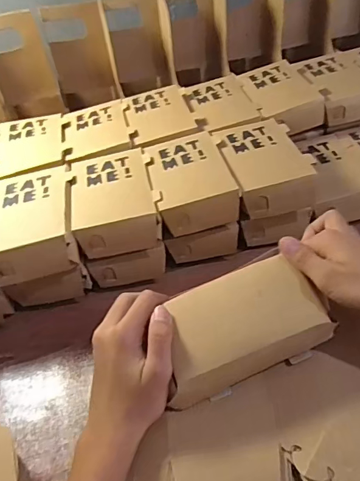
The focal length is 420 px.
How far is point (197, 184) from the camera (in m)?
0.489
